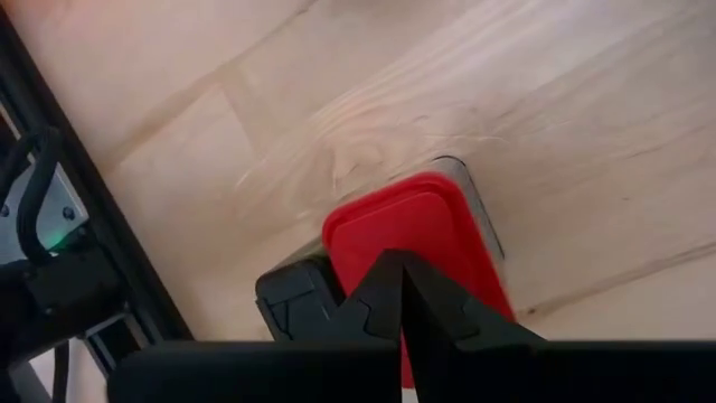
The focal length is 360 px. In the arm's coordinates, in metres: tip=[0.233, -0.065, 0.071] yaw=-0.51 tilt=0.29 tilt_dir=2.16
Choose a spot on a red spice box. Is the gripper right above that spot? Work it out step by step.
Red spice box: pixel (420, 246)
Going straight down, the gripper lands at: (422, 208)
Error right in the picture ≈ 0.007 m
Error up in the picture ≈ 0.008 m (measured parallel to the ground, though from here the point appears below the landing spot)
Picture right, in the arm's axes = (cos(yaw), sin(yaw)) = (cos(-0.51), sin(-0.51)) = (0.873, -0.488)
Picture up, in the arm's axes = (-sin(yaw), cos(yaw)) = (0.488, 0.873)
Move = error right * picture right + error up * picture up = 0.007 * (0.873, -0.488) + 0.008 * (0.488, 0.873) = (0.010, 0.004) m
Target = tip + move = (0.233, -0.065) + (0.010, 0.004) = (0.243, -0.061) m
Length of the move = sqrt(0.010^2 + 0.004^2) = 0.011 m
Lined up (within 0.02 m)? 0.011 < 0.02, so yes
